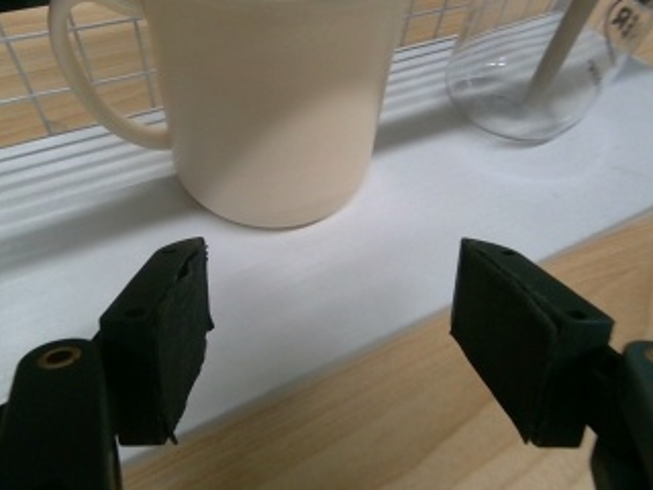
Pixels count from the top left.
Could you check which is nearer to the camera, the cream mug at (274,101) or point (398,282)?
cream mug at (274,101)
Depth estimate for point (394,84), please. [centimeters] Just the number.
24.8
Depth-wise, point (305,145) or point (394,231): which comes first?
point (305,145)
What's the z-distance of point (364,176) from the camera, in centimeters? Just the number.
19.3
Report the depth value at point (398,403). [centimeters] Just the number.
16.1
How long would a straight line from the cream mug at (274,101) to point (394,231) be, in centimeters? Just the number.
8.1
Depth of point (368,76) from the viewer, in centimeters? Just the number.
13.9
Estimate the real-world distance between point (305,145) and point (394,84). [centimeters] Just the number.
12.5
